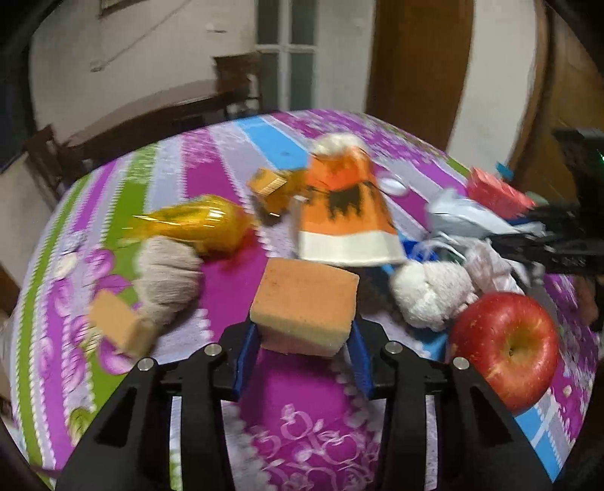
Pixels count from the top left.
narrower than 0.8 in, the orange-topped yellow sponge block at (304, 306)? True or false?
False.
